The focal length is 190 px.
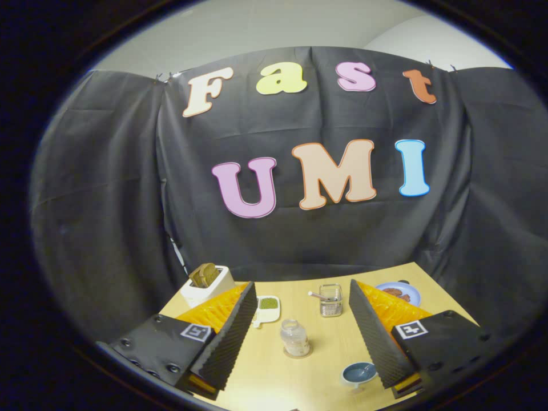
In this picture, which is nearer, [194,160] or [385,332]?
[385,332]

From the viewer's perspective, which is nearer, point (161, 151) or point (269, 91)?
point (269, 91)

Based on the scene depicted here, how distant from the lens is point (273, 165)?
768 millimetres

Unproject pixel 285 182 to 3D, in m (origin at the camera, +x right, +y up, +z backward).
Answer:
(0.045, 0.108, -0.775)

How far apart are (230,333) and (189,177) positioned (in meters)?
0.878

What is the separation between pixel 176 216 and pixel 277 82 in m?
0.885

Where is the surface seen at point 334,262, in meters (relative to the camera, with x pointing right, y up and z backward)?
(0.280, -0.312, -0.820)

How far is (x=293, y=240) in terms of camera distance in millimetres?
828

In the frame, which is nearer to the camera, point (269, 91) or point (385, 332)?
point (385, 332)

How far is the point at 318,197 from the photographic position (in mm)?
761

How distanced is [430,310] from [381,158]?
73.2 centimetres

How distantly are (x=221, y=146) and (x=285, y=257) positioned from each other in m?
0.660

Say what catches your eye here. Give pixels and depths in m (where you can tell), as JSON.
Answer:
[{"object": "blue plate", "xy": [414, 293], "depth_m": 0.438}, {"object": "coaster", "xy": [298, 354]}, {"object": "white toaster", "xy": [220, 286], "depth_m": 0.551}, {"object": "small blue cup", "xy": [359, 373]}, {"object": "table", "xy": [331, 337], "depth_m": 0.393}, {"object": "small white dish", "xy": [268, 305], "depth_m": 0.575}]

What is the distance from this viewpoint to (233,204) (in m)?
0.835

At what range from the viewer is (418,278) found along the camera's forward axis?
1.734 ft

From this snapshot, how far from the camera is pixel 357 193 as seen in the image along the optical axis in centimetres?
73.3

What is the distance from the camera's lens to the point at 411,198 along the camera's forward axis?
69.7 cm

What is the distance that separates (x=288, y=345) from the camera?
305mm
